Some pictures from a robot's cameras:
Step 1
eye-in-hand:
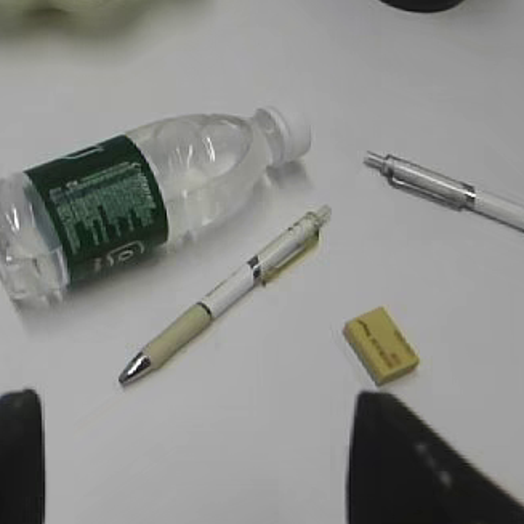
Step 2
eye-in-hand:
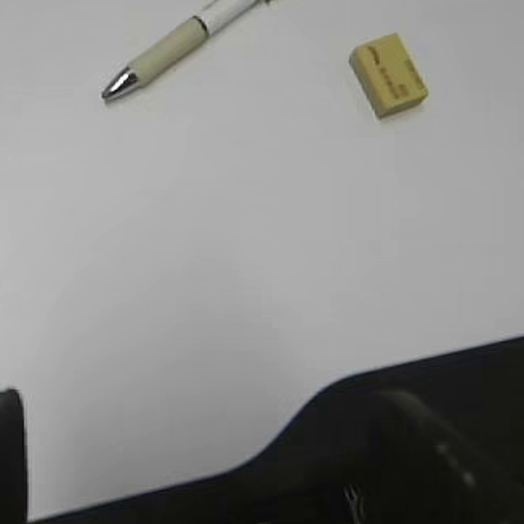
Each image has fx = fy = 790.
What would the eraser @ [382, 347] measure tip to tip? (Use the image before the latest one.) About 3.4 cm.
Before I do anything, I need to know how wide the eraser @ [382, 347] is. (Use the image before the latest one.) About 2.2 cm.
